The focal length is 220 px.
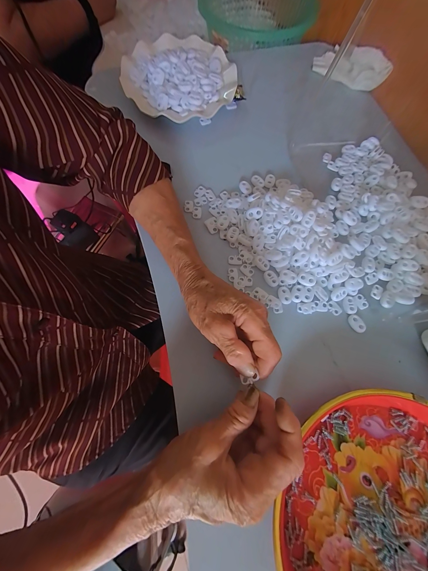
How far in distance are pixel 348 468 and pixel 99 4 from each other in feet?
3.39

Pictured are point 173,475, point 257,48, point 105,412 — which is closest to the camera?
point 173,475

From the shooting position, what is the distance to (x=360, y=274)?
0.880ft

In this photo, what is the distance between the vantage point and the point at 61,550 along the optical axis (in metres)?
0.16

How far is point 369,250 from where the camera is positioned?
27.9cm

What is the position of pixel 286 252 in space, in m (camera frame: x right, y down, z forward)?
(0.093, -0.042, 0.277)

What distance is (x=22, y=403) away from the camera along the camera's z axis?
0.24 m

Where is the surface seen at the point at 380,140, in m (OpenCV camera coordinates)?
(0.258, -0.226, 0.336)

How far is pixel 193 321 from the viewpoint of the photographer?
208 mm

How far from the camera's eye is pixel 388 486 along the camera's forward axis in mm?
204

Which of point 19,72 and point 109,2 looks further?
point 109,2

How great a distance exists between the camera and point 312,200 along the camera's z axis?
0.968 feet

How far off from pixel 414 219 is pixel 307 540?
0.38 meters

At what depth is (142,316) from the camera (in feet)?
1.35

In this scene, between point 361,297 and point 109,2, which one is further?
point 109,2

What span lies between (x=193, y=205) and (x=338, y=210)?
0.20m

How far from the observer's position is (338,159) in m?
0.33

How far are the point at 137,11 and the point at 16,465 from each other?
1.03 metres

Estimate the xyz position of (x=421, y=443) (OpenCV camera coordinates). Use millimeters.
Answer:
(208, 158, 217)

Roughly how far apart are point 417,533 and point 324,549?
8.6 cm

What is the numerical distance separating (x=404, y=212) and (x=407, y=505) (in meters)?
0.32

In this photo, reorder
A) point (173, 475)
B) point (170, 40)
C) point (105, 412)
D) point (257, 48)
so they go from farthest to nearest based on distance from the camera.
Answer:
1. point (257, 48)
2. point (170, 40)
3. point (105, 412)
4. point (173, 475)

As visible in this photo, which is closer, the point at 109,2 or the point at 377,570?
the point at 377,570
